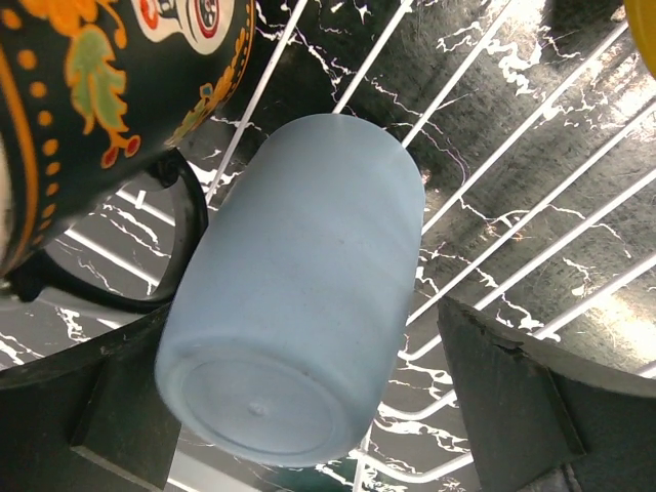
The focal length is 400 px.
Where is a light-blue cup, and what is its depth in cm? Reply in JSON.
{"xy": [283, 335], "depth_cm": 8.2}
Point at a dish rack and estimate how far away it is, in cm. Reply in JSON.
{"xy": [570, 236], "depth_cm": 18.9}
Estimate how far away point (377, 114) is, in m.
0.174
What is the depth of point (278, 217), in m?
0.103
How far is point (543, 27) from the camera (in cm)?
14.6
